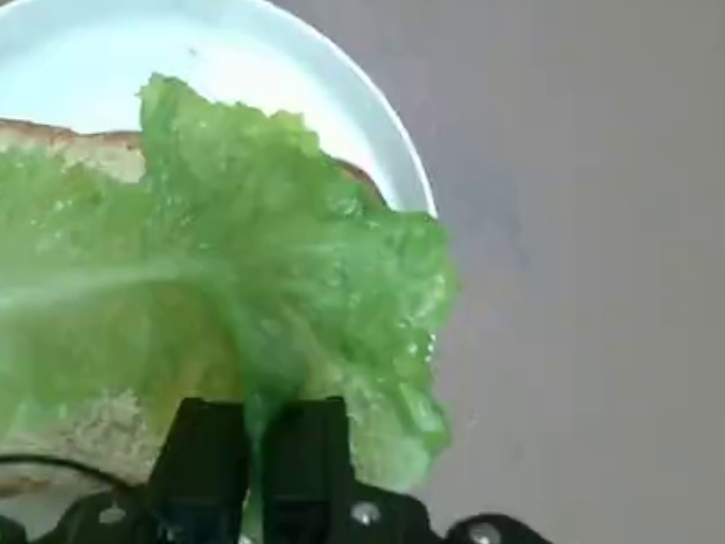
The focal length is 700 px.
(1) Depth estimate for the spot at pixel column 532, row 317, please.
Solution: 0.255 meters.
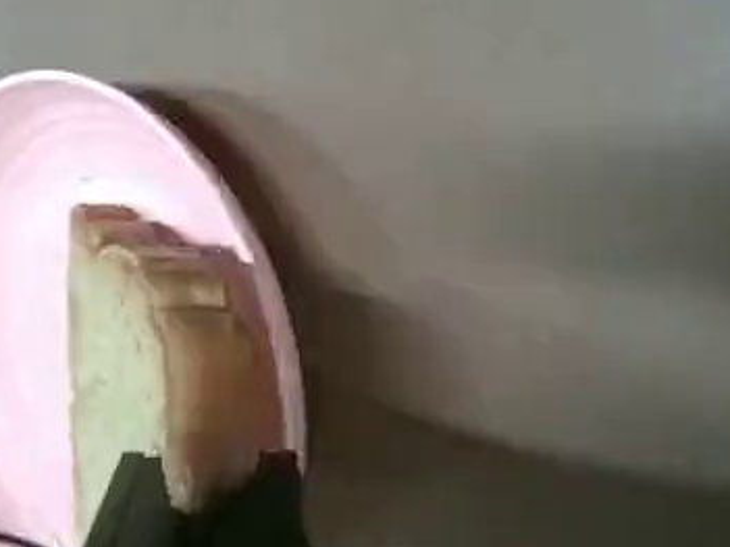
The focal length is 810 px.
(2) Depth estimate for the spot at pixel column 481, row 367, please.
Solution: 0.206 meters.
